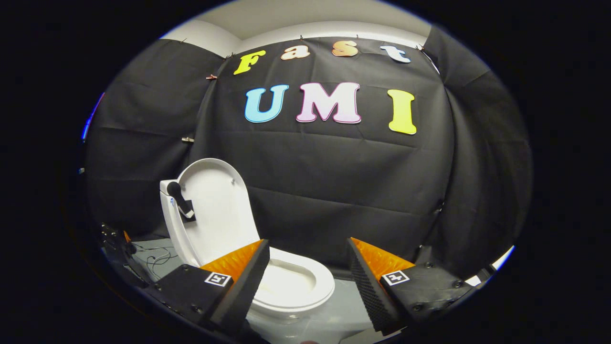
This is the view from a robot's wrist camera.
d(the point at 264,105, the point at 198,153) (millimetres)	700
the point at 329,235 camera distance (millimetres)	777
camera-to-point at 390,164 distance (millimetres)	707
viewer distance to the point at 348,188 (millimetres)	757
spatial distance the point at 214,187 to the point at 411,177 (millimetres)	879
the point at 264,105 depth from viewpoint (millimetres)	914
